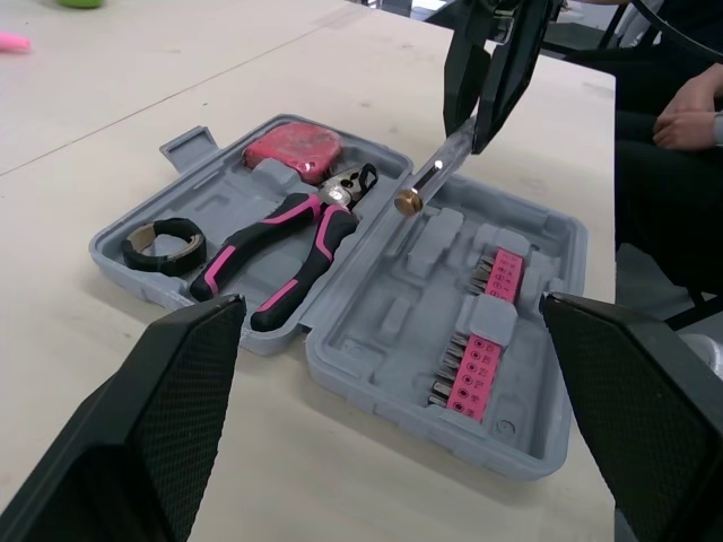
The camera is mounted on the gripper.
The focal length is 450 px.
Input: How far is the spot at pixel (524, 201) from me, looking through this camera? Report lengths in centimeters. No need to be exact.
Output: Approximately 31 cm.
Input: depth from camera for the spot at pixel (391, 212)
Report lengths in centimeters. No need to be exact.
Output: I'd say 28 cm.
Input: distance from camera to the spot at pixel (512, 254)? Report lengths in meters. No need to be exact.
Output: About 0.27 m.
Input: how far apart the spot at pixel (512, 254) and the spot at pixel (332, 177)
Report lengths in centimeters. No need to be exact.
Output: About 13 cm apart.
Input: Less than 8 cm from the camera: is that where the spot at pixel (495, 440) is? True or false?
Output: False.
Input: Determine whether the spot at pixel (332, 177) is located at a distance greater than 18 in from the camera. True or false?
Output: False.
